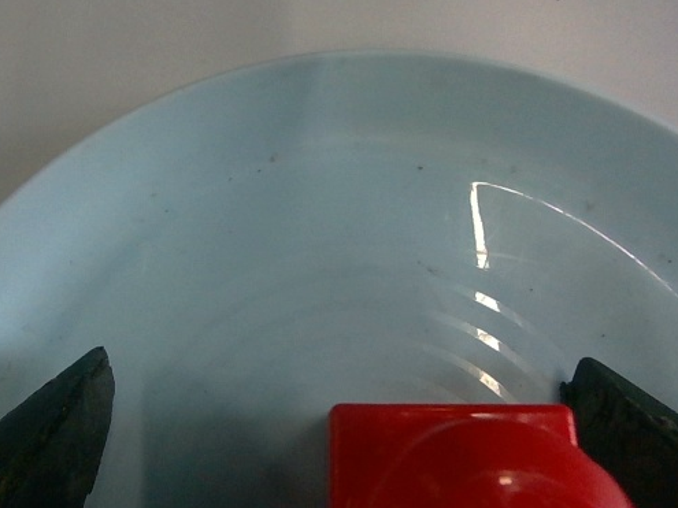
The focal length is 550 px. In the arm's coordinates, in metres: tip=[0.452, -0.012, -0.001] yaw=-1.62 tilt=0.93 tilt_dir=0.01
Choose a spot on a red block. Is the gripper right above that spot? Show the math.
Red block: pixel (473, 490)
Where the gripper would land: (340, 374)
Offset right in the image ~ 0.015 m
Offset up in the image ~ -0.019 m
Image right, in the arm's axes = (cos(yaw), sin(yaw)) = (cos(-1.62), sin(-1.62)) = (-0.049, -0.999)
Image up, in the arm's axes = (-sin(yaw), cos(yaw)) = (0.999, -0.049)
Move = offset right * image right + offset up * image up = 0.015 * (-0.049, -0.999) + (-0.019) * (0.999, -0.049) = (-0.020, -0.014) m
New position = tip + move = (0.452, -0.012) + (-0.020, -0.014) = (0.432, -0.026) m
Distance to move = sqrt((-0.020)**2 + (-0.014)**2) = 0.024 m
Lined up (within 0.02 m)? 0.024 >= 0.02, so no
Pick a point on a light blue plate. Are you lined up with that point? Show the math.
Light blue plate: pixel (254, 249)
Where the gripper would land: (340, 374)
Offset right in the image ~ -0.018 m
Offset up in the image ~ 0.025 m
Image right, in the arm's axes = (cos(yaw), sin(yaw)) = (cos(-1.62), sin(-1.62)) = (-0.049, -0.999)
Image up, in the arm's axes = (-sin(yaw), cos(yaw)) = (0.999, -0.049)
Move = offset right * image right + offset up * image up = -0.018 * (-0.049, -0.999) + 0.025 * (0.999, -0.049) = (0.026, 0.017) m
New position = tip + move = (0.452, -0.012) + (0.026, 0.017) = (0.478, 0.005) m
Distance to move = sqrt(0.026**2 + 0.017**2) = 0.031 m
Lined up (within 0.02 m)? 0.031 >= 0.02, so no
